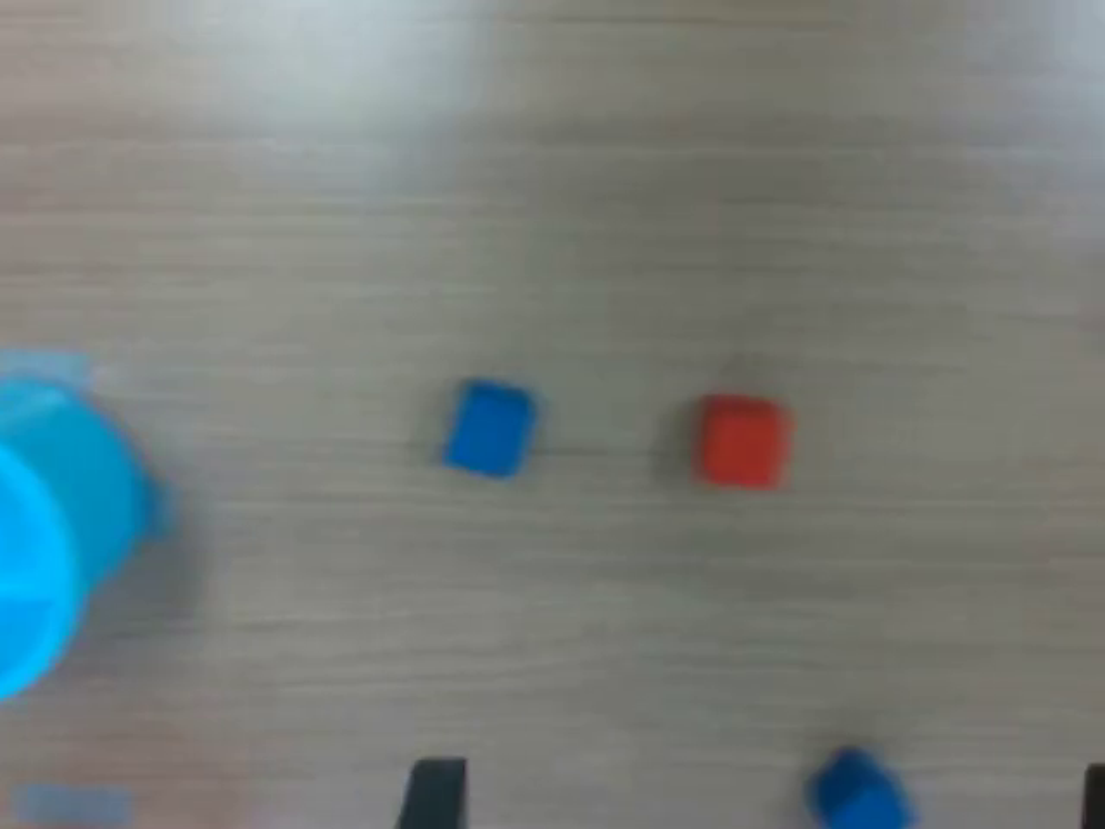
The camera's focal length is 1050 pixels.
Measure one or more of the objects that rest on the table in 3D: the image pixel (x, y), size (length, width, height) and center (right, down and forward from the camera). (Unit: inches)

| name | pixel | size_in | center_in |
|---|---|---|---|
| blue cube | [494, 423] | [1.1, 1.0, 1.1] | [-0.8, 0.1, 14.4] |
| red cube | [745, 441] | [1.1, 1.1, 1.1] | [2.5, 0.3, 14.4] |

